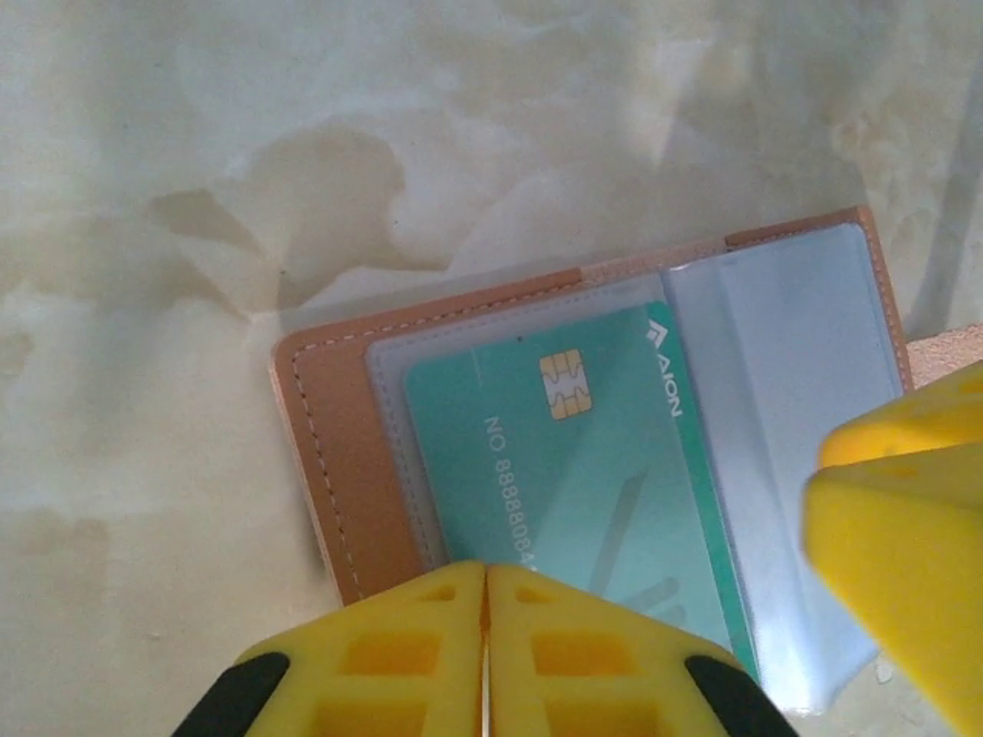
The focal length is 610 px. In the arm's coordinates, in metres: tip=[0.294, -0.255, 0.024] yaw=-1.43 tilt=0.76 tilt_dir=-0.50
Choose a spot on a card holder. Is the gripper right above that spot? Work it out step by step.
Card holder: pixel (326, 446)
Spot straight below the gripper: (457, 581)
Error right in the image: about -0.024 m
Error up in the image: about 0.023 m
Image right, in the arm's axes = (cos(yaw), sin(yaw)) = (cos(-1.43), sin(-1.43)) = (0.140, -0.990)
Image up, in the arm's axes = (-sin(yaw), cos(yaw)) = (0.990, 0.140)
Move = error right * image right + error up * image up = -0.024 * (0.140, -0.990) + 0.023 * (0.990, 0.140) = (0.019, 0.027) m
Goal = tip + move = (0.294, -0.255) + (0.019, 0.027) = (0.313, -0.228) m
Length of the move = sqrt(0.019^2 + 0.027^2) = 0.033 m
Lined up (within 0.02 m)? 0.033 >= 0.02, so no
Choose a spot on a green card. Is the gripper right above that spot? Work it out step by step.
Green card: pixel (569, 461)
Spot straight below the gripper: (457, 581)
Error right in the image: about 0.015 m
Error up in the image: about 0.020 m
Image right, in the arm's axes = (cos(yaw), sin(yaw)) = (cos(-1.43), sin(-1.43)) = (0.140, -0.990)
Image up, in the arm's axes = (-sin(yaw), cos(yaw)) = (0.990, 0.140)
Move = error right * image right + error up * image up = 0.015 * (0.140, -0.990) + 0.020 * (0.990, 0.140) = (0.022, -0.012) m
Goal = tip + move = (0.294, -0.255) + (0.022, -0.012) = (0.316, -0.267) m
Length of the move = sqrt(0.022^2 + (-0.012)^2) = 0.025 m
Lined up (within 0.02 m)? 0.025 >= 0.02, so no
